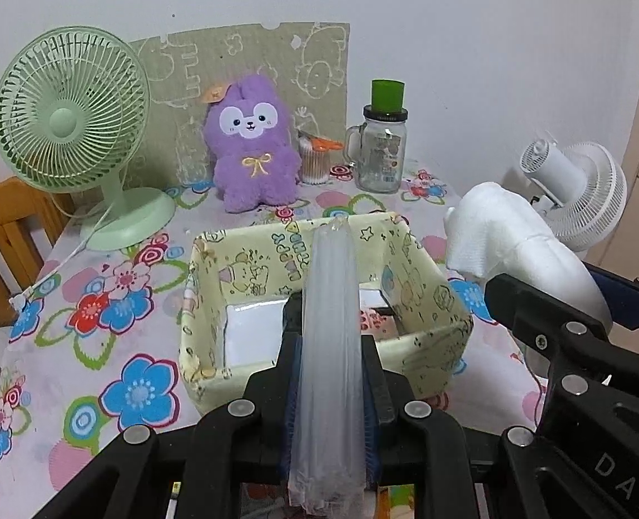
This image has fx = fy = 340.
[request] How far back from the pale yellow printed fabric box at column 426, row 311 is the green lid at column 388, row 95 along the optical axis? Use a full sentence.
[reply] The green lid at column 388, row 95 is farther from the camera than the pale yellow printed fabric box at column 426, row 311 by 20.4 centimetres.
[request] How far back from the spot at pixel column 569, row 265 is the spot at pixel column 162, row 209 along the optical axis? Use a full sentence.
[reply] The spot at pixel column 162, row 209 is farther from the camera than the spot at pixel column 569, row 265 by 39.0 centimetres.
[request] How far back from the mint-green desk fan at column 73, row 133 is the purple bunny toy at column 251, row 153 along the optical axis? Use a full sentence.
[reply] The purple bunny toy at column 251, row 153 is farther from the camera than the mint-green desk fan at column 73, row 133 by 18.8 centimetres.
